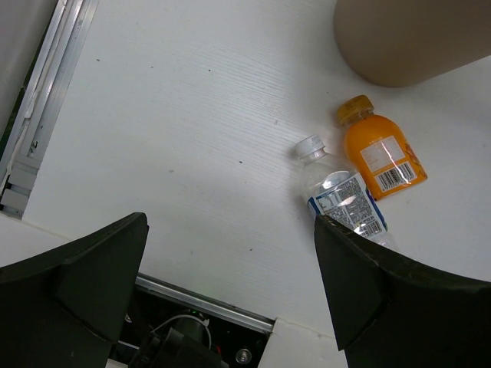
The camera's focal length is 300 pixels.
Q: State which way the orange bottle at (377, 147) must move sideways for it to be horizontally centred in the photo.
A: left
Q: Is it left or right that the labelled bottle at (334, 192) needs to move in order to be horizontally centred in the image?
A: left
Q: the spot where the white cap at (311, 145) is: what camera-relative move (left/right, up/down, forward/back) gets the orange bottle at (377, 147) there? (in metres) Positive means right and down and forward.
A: (-0.067, -0.004, 0.015)
